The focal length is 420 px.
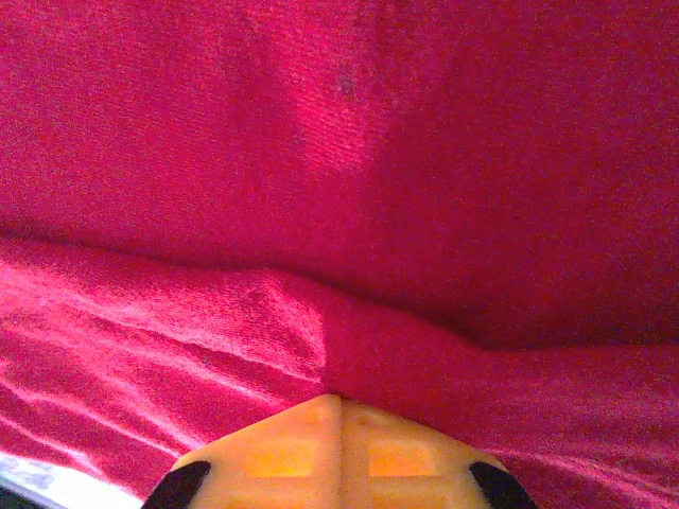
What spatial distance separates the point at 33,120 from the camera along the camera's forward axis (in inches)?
3.34

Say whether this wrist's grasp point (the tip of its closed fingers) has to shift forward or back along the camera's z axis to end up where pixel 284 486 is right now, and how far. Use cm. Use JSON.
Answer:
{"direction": "back", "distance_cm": 3.5}

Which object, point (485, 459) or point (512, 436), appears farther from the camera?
point (512, 436)

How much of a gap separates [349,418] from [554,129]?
6.0 cm

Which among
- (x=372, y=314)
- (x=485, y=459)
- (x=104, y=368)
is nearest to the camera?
(x=485, y=459)

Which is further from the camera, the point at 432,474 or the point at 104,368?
the point at 104,368

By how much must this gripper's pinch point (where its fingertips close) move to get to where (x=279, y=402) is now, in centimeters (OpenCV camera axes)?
(-1.6, 0.1, 1.4)

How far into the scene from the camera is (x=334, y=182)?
74 mm

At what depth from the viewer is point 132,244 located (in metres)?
0.098

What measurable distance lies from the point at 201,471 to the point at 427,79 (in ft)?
0.217

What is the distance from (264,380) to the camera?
0.106 meters

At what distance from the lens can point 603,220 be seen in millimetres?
65

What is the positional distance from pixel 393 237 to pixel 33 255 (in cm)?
9.1

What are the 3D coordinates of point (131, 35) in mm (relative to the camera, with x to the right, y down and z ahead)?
(-35, -37, 70)

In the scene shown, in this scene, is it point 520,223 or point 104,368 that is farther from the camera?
point 104,368

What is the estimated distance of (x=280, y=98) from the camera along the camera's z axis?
6.9 cm

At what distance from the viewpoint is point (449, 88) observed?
0.060 m

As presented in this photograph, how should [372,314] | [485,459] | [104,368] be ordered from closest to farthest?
[485,459]
[372,314]
[104,368]

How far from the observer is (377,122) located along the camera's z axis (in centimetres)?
6.5

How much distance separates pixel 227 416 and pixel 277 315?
0.176ft

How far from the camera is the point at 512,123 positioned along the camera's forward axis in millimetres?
62

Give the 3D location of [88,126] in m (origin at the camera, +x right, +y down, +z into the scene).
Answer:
(-0.050, -0.026, 0.082)

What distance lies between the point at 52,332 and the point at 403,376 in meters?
0.109

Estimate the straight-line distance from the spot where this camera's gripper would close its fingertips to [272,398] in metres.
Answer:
0.023

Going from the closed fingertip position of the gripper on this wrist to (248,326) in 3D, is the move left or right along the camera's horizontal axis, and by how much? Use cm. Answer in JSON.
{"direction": "left", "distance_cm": 2.0}

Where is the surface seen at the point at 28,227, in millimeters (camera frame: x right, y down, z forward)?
(-79, -8, 105)

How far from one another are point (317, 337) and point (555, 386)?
4.6 cm
